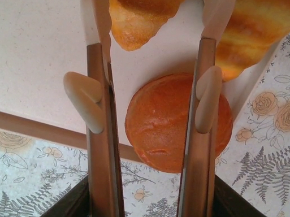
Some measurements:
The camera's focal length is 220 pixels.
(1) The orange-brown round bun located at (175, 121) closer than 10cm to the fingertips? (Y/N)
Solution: Y.
